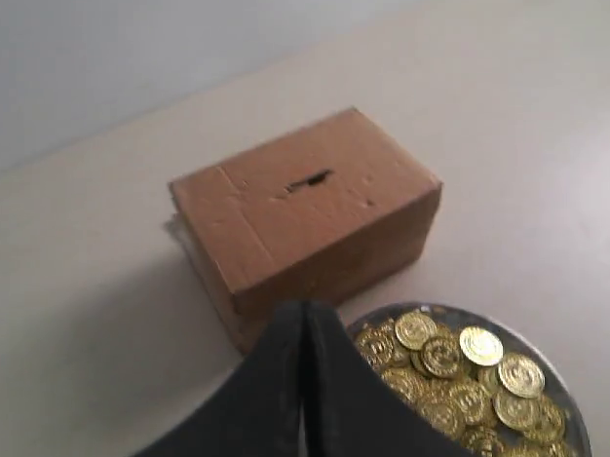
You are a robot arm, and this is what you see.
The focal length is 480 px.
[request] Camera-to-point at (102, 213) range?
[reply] about 0.533 m
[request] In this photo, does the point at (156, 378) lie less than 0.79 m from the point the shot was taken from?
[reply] yes
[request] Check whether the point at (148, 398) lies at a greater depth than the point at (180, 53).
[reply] no
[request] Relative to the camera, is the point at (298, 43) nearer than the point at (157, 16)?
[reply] no
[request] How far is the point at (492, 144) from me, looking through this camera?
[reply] about 0.580 m
